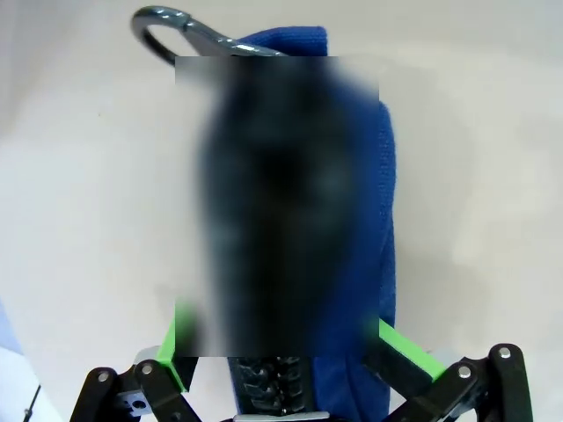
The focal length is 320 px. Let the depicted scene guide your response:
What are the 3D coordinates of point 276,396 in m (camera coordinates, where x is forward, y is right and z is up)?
(0.107, -0.002, -0.067)

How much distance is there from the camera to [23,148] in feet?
0.55

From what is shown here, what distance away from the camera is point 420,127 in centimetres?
15.0

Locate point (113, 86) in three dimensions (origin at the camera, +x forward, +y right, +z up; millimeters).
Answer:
(155, -95, 74)

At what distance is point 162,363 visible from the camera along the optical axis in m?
0.10

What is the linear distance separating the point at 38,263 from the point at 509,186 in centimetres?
32.3

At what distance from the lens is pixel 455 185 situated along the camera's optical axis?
15.6 cm

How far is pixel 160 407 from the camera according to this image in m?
0.08

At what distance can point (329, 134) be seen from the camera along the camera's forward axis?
0.291 feet

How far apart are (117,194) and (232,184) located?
0.12 m

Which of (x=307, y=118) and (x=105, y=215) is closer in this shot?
(x=307, y=118)

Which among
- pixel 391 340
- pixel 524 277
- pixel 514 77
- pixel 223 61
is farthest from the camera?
pixel 524 277

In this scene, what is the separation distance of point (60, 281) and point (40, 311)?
0.166 ft

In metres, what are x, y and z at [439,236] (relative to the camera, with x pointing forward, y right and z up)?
(0.164, 0.088, -0.011)

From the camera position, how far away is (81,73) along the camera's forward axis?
153 millimetres

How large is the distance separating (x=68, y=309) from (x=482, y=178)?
0.29 metres

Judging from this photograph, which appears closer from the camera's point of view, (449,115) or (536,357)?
(449,115)

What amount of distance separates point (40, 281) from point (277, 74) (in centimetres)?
23.4

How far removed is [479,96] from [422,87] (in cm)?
3.5

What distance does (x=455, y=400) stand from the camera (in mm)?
70

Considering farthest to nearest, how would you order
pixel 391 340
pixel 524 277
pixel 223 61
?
pixel 524 277 → pixel 391 340 → pixel 223 61

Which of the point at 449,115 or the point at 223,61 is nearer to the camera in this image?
the point at 223,61

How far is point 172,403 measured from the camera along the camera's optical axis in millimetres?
78
